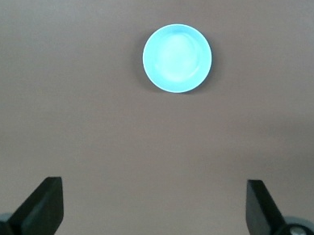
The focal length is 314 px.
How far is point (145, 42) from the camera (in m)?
0.588
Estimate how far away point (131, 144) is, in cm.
60.4
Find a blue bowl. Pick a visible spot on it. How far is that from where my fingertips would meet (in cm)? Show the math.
Where the fingertips would meet: at (157, 185), depth ~ 16.4 cm
Blue bowl: at (177, 58), depth ~ 58.6 cm
Forward = object depth - fingertip depth = 58.6 - 16.4 = 42.2 cm
Right of the fingertips ~ 1.1 cm
Down from the fingertips ~ -8.4 cm
Distance = sqrt(forward**2 + right**2 + down**2) = sqrt(42.2**2 + 1.1**2 + (-8.4)**2) = 43.0 cm
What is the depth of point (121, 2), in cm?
58.1
